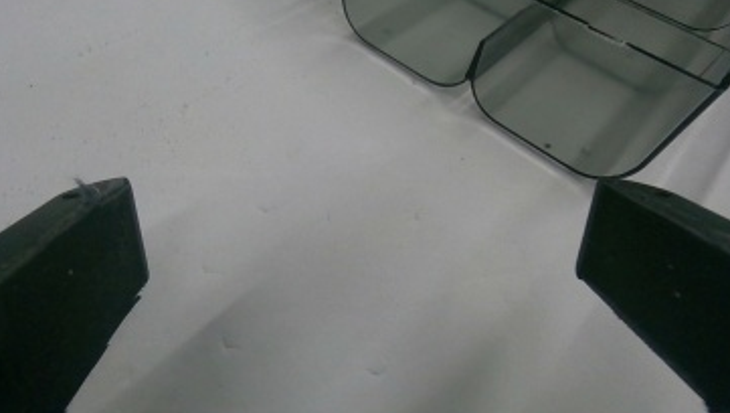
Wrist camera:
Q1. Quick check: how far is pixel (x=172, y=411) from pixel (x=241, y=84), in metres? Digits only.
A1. 0.111

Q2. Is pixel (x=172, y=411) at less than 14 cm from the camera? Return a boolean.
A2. True

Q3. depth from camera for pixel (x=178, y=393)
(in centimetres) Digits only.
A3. 9.8

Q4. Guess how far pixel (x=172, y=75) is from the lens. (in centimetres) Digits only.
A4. 15.6

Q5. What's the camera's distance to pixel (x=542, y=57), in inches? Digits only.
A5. 7.4

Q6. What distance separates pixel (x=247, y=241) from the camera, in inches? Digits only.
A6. 4.8

